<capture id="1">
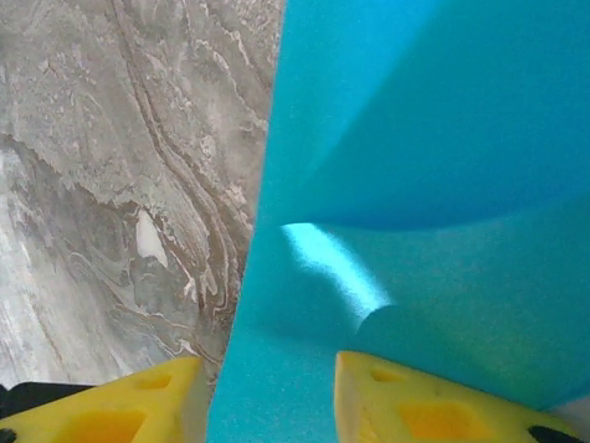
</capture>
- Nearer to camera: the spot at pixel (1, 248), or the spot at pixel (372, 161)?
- the spot at pixel (372, 161)
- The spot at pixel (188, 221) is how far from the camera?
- around 5.4 in
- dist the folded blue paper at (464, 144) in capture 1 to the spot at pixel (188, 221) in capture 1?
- around 3.4 in
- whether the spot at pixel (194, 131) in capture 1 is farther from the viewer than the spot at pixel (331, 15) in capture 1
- yes
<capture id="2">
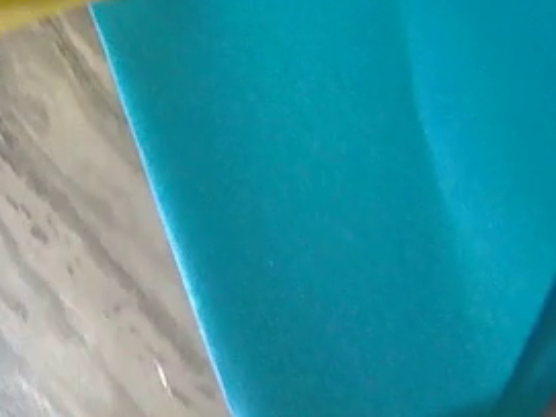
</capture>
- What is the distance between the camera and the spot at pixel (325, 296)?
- around 3.2 in
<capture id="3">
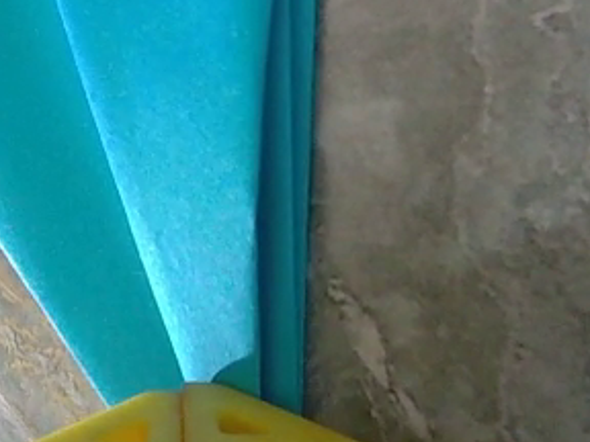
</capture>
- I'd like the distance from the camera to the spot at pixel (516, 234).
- around 3.0 in
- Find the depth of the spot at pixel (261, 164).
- around 3.3 in
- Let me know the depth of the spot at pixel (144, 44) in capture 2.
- around 3.4 in
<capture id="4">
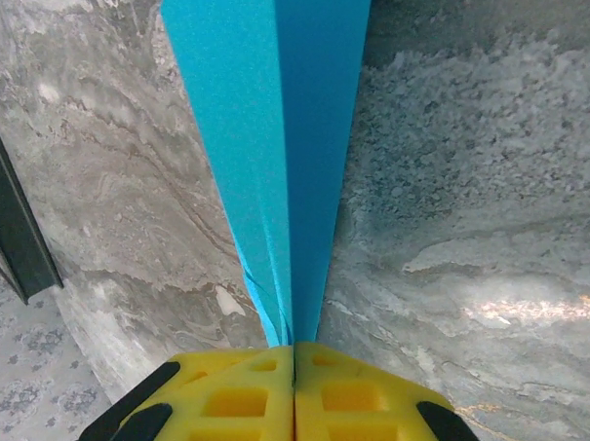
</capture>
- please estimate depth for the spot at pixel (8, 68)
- around 10.7 in
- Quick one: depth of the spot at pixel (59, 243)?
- around 15.4 in
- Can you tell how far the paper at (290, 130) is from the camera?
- around 4.1 in
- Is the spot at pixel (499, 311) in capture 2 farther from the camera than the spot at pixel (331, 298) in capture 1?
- no
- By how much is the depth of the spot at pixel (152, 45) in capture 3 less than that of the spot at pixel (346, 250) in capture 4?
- 1.5 in
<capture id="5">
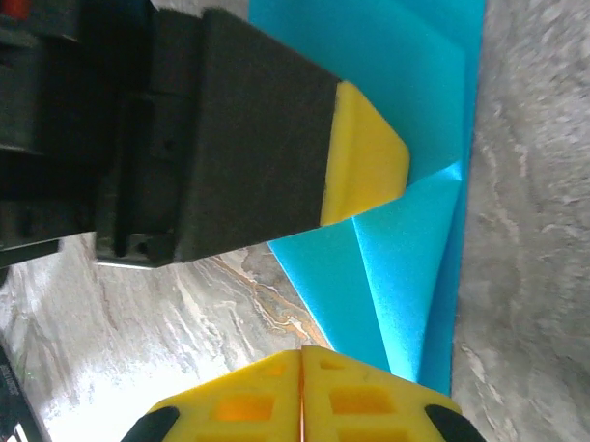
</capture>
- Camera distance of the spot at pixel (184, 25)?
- around 3.5 in
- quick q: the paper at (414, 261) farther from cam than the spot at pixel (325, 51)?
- no
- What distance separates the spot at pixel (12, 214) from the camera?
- around 2.8 in
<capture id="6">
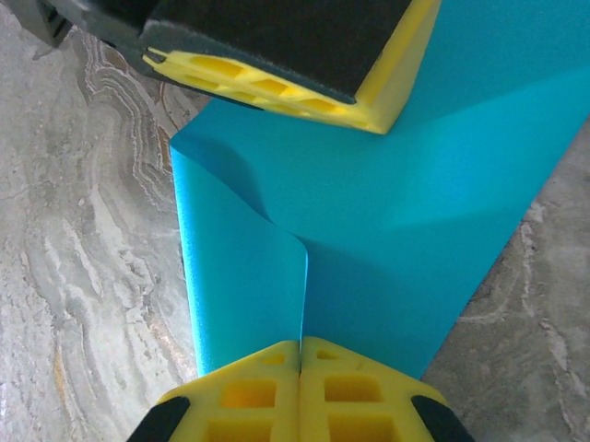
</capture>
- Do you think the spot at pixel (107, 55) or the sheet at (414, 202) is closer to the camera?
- the sheet at (414, 202)
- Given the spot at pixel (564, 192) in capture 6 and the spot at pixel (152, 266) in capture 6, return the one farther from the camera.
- the spot at pixel (152, 266) in capture 6
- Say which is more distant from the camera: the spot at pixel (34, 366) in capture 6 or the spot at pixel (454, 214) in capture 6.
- the spot at pixel (34, 366) in capture 6
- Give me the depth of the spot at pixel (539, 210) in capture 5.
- around 3.9 in
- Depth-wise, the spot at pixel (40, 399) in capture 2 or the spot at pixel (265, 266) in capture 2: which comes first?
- the spot at pixel (265, 266) in capture 2
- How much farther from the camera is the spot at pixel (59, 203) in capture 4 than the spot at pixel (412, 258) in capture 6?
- 9.2 in
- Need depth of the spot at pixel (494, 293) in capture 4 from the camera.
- around 3.8 in
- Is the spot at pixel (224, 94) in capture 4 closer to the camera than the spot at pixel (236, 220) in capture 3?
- no
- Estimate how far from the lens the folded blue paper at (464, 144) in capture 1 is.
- around 2.7 in
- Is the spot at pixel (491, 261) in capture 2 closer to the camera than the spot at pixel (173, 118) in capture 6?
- yes
